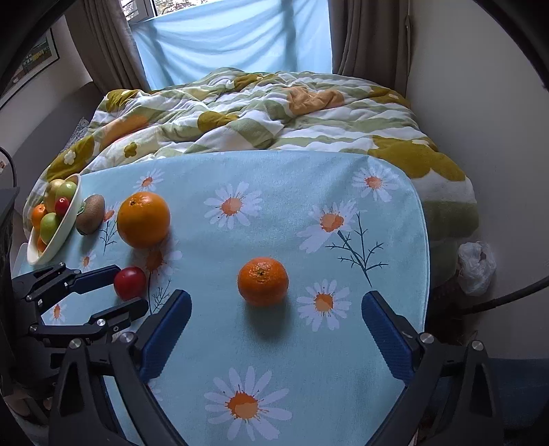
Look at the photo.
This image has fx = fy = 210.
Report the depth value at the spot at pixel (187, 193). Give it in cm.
22.4

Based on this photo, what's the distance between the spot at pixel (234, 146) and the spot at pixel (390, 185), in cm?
40.6

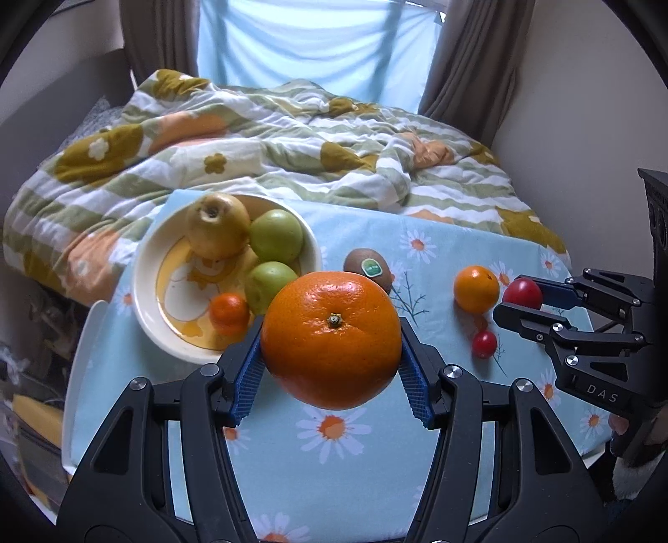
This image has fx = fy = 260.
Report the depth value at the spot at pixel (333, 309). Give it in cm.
8.8

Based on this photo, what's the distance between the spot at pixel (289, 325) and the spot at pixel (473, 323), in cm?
26.1

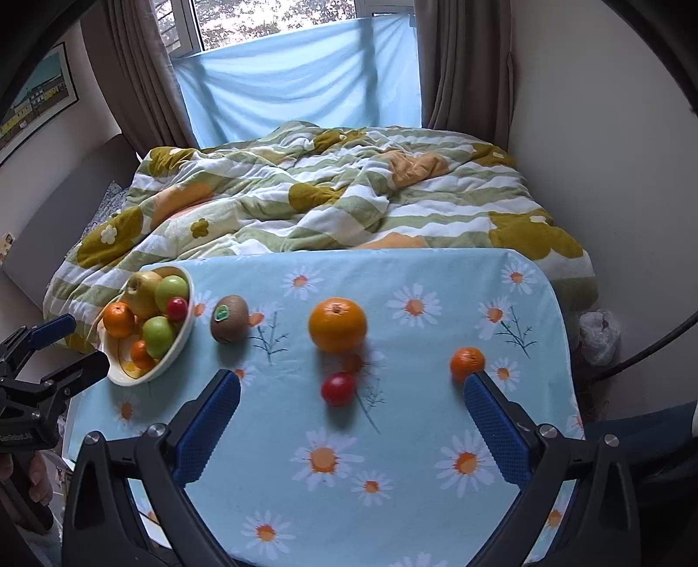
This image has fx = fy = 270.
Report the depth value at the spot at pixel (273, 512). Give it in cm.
18.5

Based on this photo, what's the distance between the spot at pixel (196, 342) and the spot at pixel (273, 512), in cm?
22.5

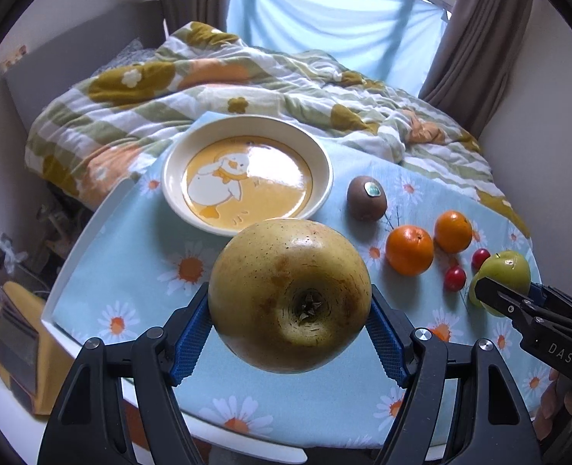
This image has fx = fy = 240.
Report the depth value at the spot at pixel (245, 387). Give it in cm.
16.9

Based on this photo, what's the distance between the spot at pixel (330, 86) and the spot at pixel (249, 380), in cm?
107.0

